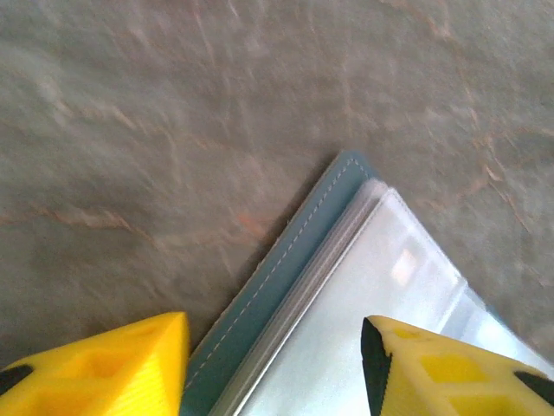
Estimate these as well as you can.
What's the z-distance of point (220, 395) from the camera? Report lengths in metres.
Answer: 0.098
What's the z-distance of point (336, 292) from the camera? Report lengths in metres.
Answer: 0.115
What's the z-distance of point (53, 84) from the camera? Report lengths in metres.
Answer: 0.082
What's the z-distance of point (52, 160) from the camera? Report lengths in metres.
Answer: 0.081
